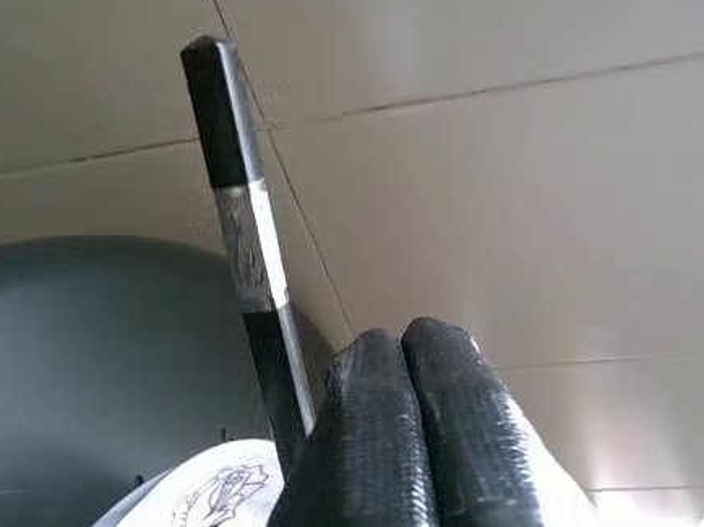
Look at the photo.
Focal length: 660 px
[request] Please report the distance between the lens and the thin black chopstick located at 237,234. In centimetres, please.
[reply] It's roughly 10.4 cm from the lens.
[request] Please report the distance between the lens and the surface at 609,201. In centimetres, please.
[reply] It's roughly 30.2 cm from the lens.
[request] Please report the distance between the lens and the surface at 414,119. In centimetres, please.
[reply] It's roughly 27.3 cm from the lens.
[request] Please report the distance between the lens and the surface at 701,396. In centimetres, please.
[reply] It's roughly 43.7 cm from the lens.
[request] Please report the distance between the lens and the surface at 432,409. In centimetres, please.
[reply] It's roughly 6.8 cm from the lens.
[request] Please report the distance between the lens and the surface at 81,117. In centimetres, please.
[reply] It's roughly 28.0 cm from the lens.
